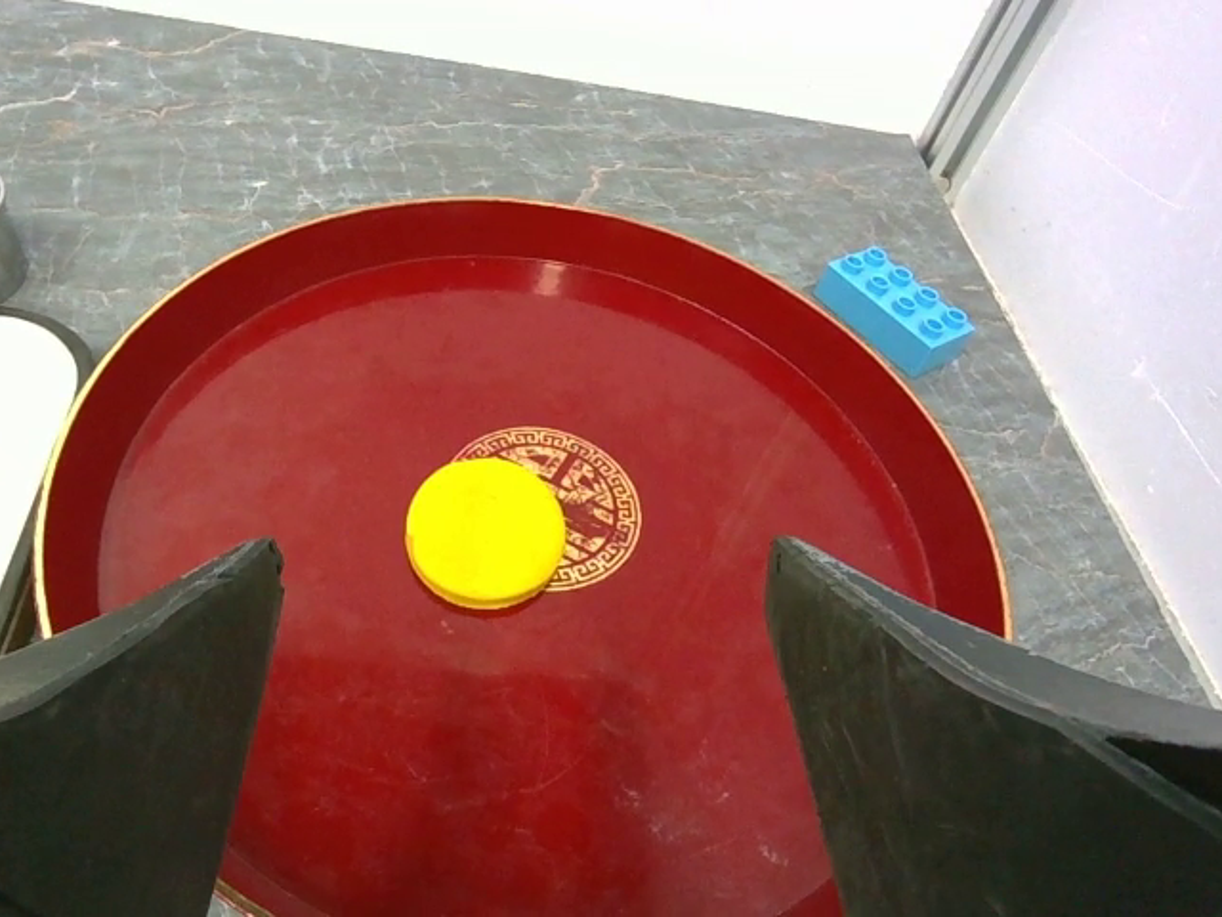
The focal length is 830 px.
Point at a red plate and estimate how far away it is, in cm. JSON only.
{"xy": [529, 763], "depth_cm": 22.7}
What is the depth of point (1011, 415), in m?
0.36
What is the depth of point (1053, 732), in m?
0.07
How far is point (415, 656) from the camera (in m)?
0.24
